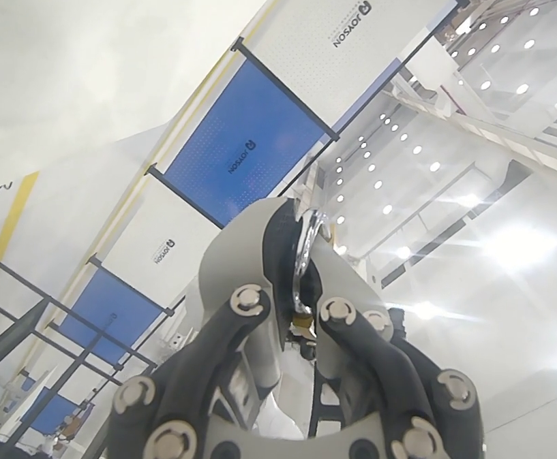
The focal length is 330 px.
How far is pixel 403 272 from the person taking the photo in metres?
7.166

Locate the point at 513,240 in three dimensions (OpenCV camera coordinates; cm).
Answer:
(424.9, 20.1, 548.0)

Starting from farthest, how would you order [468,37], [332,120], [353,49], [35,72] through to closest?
1. [468,37]
2. [332,120]
3. [353,49]
4. [35,72]

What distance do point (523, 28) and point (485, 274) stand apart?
222.20 inches

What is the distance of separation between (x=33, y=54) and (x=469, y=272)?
6.946 m

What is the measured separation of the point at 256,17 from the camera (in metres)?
2.817

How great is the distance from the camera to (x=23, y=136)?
0.885 feet

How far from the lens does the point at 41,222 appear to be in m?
2.228

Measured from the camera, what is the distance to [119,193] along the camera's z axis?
3.326 meters

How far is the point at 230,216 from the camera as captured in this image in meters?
3.693

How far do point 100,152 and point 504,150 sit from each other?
277.44 inches

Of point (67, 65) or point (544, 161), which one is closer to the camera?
point (67, 65)

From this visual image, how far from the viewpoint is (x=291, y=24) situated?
9.091 feet

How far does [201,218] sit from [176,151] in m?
0.767

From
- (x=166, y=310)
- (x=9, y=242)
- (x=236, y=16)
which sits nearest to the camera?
(x=236, y=16)

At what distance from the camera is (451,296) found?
6014 millimetres

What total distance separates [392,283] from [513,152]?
3673 mm

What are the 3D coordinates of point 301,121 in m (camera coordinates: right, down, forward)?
(0.220, -1.023, 3.097)

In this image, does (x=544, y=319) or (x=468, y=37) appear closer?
(x=544, y=319)

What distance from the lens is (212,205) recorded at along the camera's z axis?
3.665 metres

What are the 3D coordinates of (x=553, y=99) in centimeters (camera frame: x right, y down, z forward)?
(504.6, -240.2, 540.9)

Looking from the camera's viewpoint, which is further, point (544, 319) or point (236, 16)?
point (544, 319)

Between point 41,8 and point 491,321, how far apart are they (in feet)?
21.748
